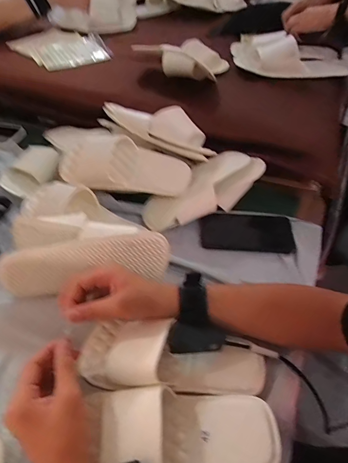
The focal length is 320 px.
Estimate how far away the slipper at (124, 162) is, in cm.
58.0
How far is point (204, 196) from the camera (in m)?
0.574
